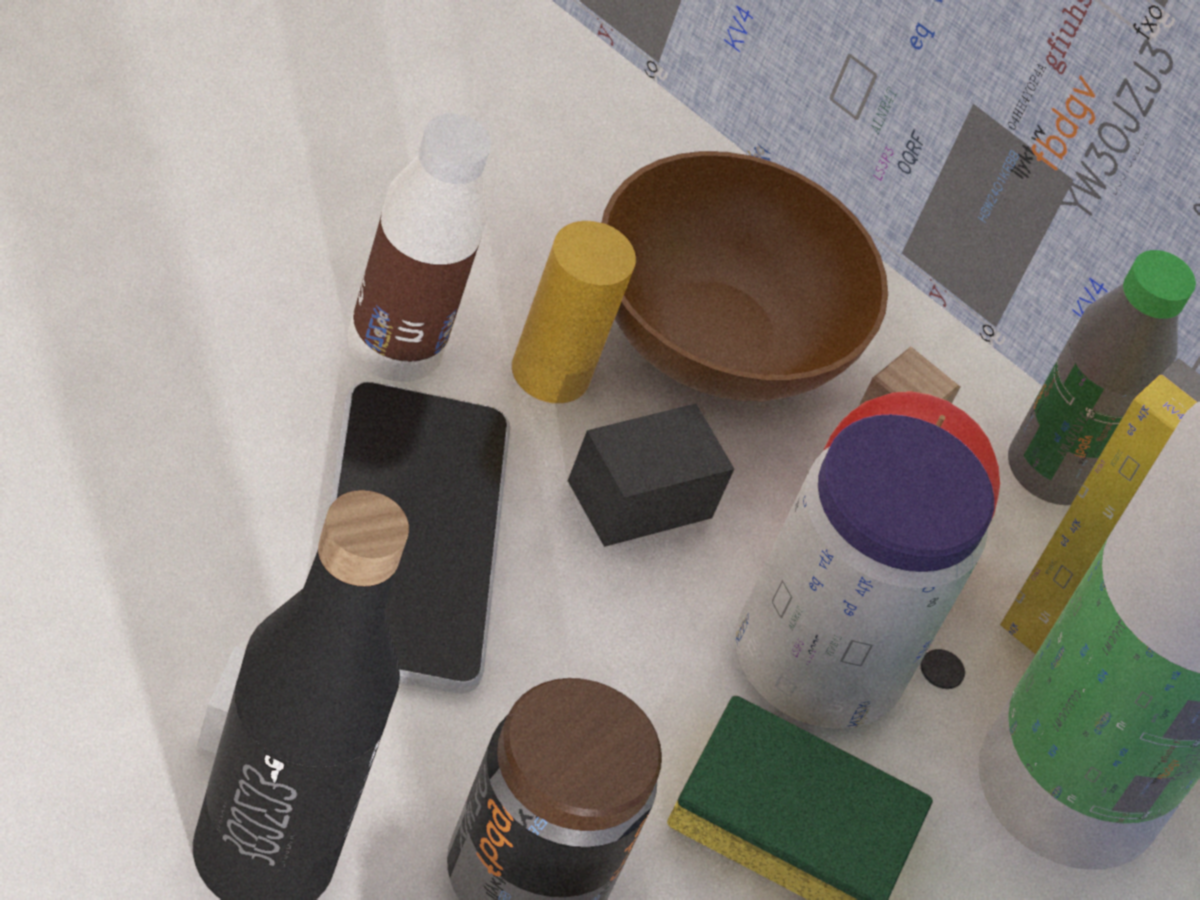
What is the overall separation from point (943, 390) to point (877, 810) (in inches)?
9.50

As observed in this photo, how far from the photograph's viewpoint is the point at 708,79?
6.637 feet

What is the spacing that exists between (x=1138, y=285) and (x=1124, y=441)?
10.0 cm

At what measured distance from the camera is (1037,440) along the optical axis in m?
1.523

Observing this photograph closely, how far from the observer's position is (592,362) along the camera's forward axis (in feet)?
4.890

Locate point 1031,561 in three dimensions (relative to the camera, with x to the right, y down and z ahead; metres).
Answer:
(0.205, 0.053, 1.517)

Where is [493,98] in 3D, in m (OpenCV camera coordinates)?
(-0.054, -0.178, 1.619)

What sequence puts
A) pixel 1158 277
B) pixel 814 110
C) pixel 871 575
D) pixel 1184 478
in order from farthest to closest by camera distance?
pixel 814 110
pixel 1158 277
pixel 871 575
pixel 1184 478

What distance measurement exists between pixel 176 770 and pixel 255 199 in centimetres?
32.7

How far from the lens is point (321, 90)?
159.3cm

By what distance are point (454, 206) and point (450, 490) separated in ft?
0.434

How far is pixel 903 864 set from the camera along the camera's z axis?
1.364 meters

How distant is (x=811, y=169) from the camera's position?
200.5cm

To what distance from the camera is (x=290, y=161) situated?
155.9 cm

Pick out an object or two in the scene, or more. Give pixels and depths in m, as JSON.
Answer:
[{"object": "bowl", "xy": [745, 275], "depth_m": 1.578}, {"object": "coin", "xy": [942, 669], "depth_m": 1.461}]

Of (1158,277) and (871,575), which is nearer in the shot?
(871,575)

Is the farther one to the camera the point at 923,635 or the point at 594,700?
the point at 923,635

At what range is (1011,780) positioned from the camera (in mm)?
1402
